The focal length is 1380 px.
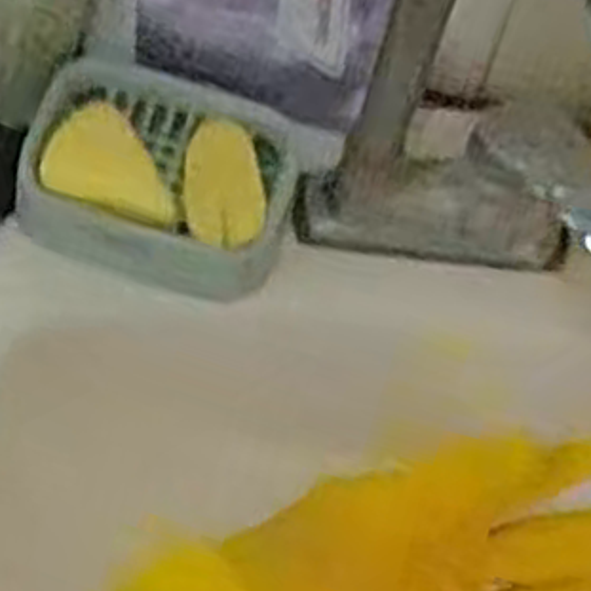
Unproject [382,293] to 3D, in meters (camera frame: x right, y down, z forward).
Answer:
(0.040, 0.000, 0.646)

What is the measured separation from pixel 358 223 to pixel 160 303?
10.4cm

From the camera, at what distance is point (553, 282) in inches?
26.34

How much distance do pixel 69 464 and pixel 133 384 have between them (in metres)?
0.046

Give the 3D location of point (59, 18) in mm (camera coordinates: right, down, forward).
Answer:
(-107, -125, 632)

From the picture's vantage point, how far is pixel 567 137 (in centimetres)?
63.4

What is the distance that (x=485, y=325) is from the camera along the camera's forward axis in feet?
2.117

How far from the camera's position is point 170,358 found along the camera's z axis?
24.18 inches

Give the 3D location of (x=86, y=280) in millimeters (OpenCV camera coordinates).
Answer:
(-95, -7, 623)

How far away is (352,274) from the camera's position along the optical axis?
2.137 ft

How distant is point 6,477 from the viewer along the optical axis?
590mm

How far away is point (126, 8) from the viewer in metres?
0.672

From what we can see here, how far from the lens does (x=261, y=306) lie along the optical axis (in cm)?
62.9

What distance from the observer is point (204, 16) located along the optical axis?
67.2cm
